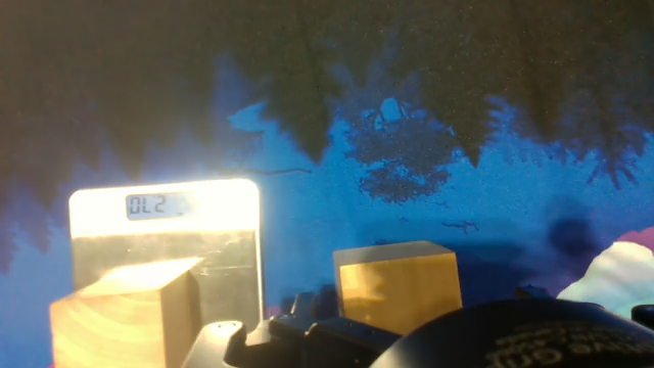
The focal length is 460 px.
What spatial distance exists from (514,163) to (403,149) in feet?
0.233

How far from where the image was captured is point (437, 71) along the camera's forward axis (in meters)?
0.289

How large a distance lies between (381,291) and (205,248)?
0.107 metres

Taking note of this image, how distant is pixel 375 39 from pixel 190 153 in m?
0.133

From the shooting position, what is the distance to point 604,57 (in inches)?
11.65

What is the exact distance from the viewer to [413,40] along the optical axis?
0.947 feet

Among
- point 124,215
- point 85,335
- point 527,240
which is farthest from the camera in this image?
point 527,240

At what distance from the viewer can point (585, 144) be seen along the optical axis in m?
0.294

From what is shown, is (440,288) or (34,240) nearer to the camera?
(440,288)

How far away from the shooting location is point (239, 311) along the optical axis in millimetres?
267

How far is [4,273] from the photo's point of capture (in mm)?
271

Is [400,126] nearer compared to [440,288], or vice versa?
[440,288]

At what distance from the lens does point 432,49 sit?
0.289 m

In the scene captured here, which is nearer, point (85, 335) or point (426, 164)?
point (85, 335)

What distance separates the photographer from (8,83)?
0.273 metres

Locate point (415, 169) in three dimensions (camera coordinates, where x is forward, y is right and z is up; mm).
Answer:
(287, 51, 10)

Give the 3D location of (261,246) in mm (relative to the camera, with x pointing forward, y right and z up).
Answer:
(272, -43, -36)

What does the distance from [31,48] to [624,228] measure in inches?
15.00

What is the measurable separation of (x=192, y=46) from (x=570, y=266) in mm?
271

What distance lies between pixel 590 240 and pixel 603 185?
0.118ft

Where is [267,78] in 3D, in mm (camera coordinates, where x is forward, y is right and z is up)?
(283, -41, 66)

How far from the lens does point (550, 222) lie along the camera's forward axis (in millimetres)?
292

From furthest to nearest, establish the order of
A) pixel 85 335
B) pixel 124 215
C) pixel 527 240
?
pixel 527 240
pixel 124 215
pixel 85 335
